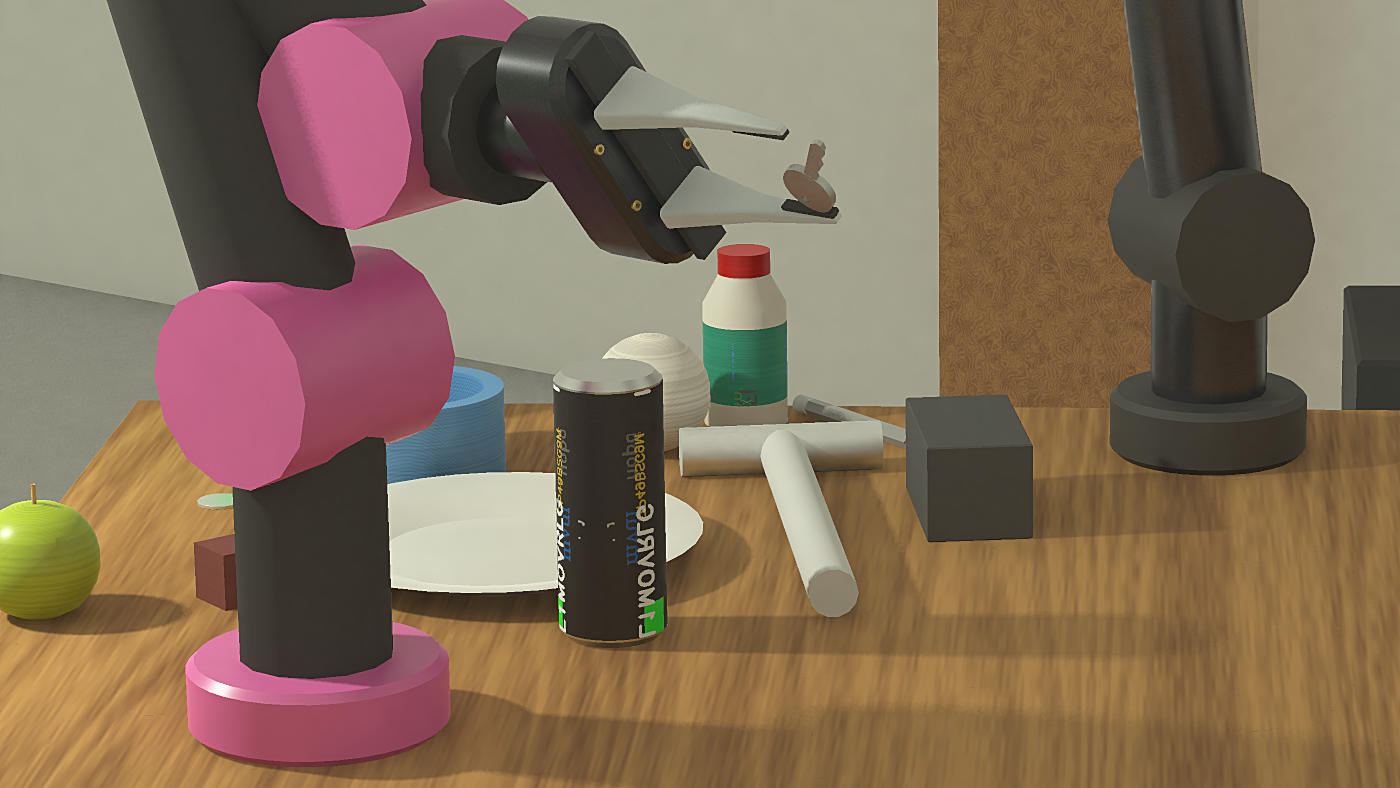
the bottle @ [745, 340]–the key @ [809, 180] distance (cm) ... 71
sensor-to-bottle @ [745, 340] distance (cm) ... 265
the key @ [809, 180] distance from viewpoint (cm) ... 194
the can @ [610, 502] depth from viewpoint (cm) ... 227
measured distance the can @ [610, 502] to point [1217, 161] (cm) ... 45
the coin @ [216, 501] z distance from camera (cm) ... 254
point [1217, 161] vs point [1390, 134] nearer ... point [1217, 161]
